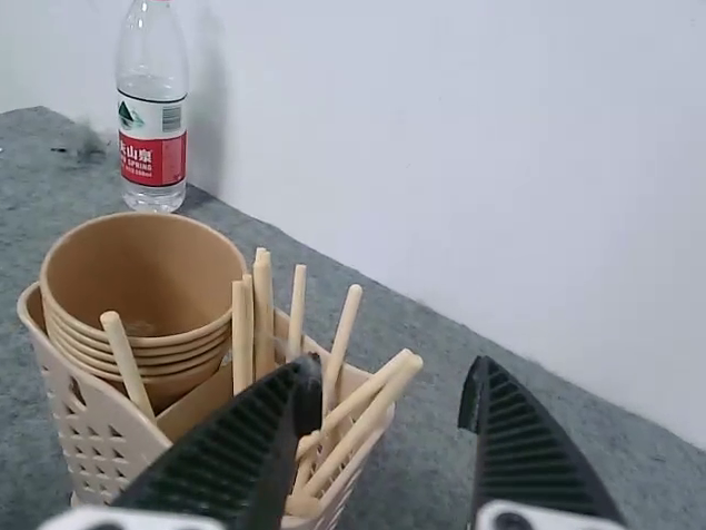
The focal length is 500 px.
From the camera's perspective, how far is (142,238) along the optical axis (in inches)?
9.48

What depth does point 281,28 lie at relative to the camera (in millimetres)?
448

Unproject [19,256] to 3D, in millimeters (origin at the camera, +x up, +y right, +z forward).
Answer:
(7, -289, 436)

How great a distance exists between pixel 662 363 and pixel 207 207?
1.495 feet

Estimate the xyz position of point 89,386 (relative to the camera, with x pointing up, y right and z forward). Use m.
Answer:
(-0.048, -0.103, 0.198)

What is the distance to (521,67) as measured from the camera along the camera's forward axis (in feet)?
1.235

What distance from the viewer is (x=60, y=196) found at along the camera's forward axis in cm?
51.1

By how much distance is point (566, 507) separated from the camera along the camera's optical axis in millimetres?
82

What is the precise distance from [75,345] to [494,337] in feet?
1.256

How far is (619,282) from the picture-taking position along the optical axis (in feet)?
1.354

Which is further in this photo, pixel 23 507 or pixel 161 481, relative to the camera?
pixel 23 507

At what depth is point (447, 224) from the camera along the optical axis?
1.511 ft

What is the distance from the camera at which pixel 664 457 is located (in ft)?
1.331

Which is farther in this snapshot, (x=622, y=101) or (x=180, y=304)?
(x=622, y=101)

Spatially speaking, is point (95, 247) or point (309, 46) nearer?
point (95, 247)

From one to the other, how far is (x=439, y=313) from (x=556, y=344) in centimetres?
11.0
